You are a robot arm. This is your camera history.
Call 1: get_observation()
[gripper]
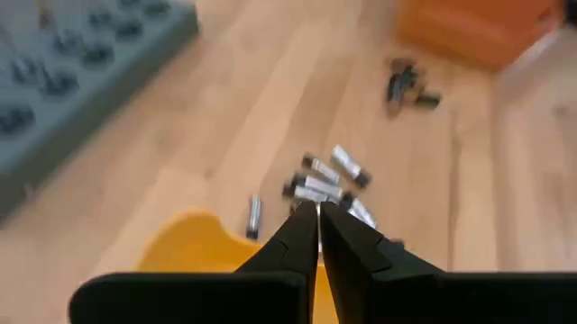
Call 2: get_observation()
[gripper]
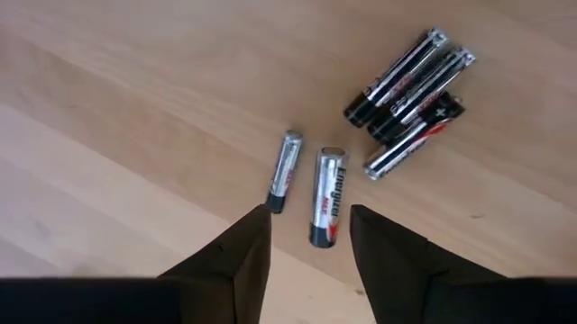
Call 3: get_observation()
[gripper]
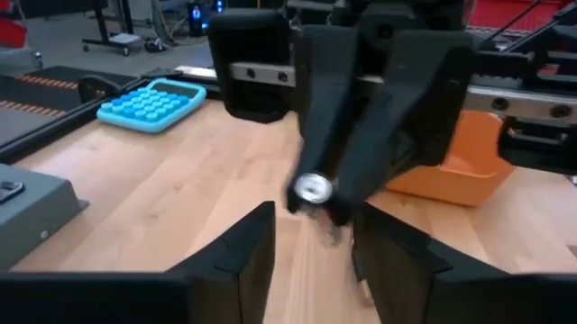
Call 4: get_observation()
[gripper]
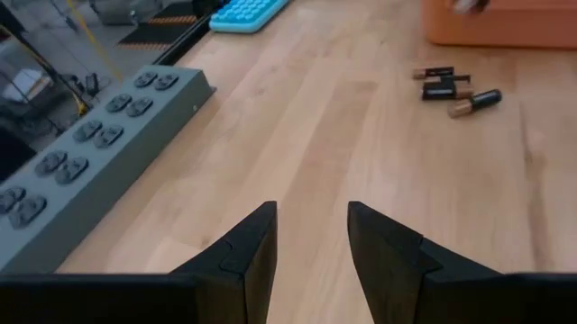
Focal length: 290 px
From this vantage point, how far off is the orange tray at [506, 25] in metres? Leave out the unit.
0.313
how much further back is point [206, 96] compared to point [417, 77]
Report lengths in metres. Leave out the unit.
0.065
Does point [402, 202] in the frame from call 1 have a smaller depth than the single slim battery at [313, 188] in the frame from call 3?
no
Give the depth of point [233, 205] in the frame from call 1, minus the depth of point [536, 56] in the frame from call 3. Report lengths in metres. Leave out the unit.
0.157
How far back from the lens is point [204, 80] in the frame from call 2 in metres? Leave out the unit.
0.133
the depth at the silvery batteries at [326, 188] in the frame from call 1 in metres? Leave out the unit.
0.280
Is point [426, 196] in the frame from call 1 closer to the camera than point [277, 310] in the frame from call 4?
no
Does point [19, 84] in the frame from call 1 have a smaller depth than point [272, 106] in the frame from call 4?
yes
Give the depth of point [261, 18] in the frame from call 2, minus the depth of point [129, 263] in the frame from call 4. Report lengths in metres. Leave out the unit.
-0.146
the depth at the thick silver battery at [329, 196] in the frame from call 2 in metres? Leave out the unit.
0.128
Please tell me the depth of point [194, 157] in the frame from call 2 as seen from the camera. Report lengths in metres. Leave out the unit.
0.153
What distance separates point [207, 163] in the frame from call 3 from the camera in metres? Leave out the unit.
0.381
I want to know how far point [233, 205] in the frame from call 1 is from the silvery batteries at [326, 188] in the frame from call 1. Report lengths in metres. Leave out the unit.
0.089
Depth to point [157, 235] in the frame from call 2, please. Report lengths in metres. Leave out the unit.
0.186
